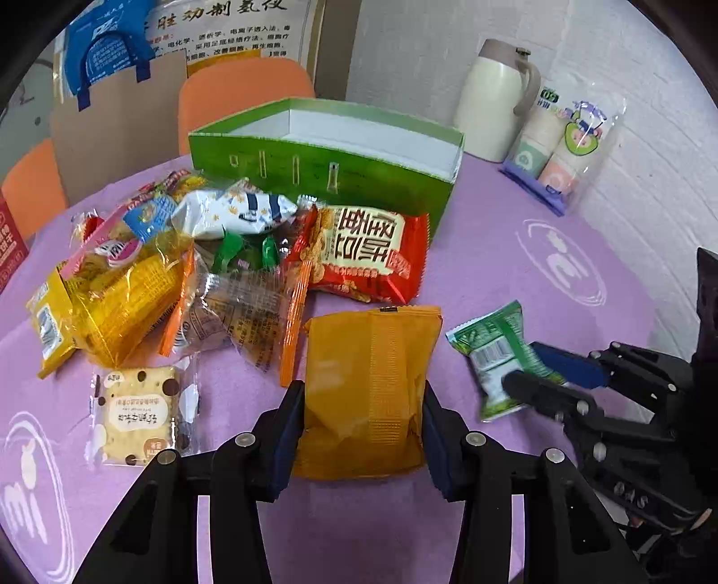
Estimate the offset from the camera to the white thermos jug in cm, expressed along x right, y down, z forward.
[25.6, -35.9, 35.5]
